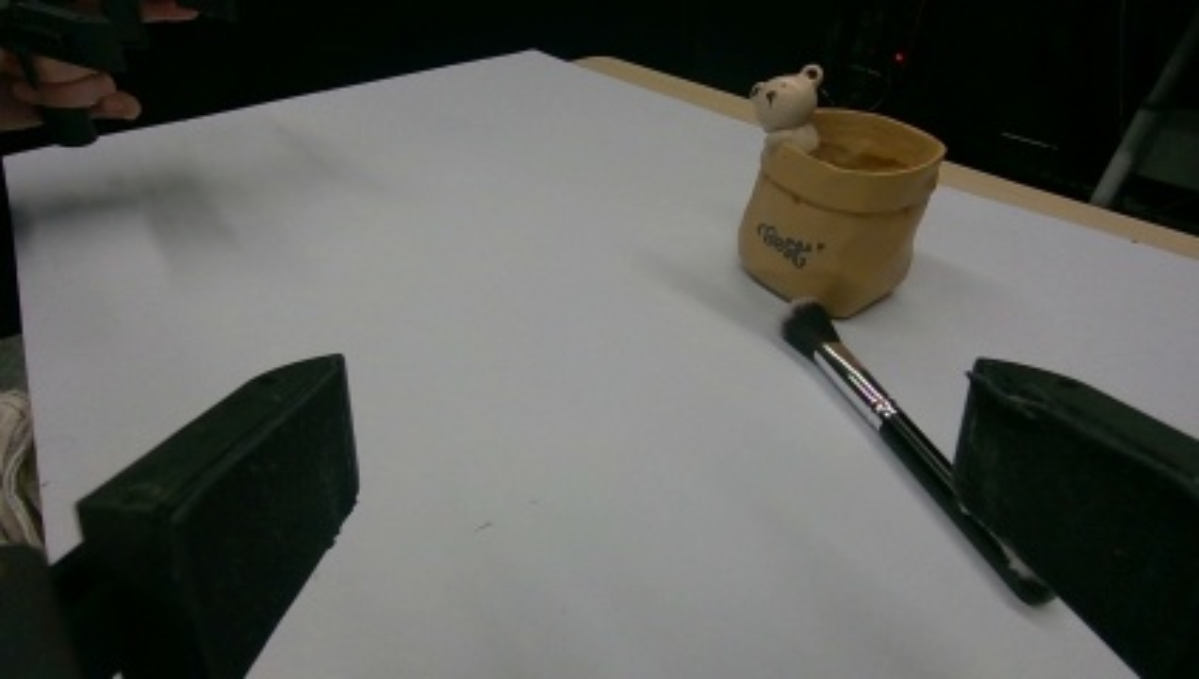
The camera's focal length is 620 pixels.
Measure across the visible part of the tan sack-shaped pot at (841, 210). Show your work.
Physical size ≈ 9.8 cm
Edge pixels: (791, 297), (852, 112)
Size in pixels = √((852 - 791)² + (297 - 112)²) = 195 px
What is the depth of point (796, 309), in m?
0.284
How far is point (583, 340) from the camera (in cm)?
29.0
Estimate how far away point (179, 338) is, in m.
0.298
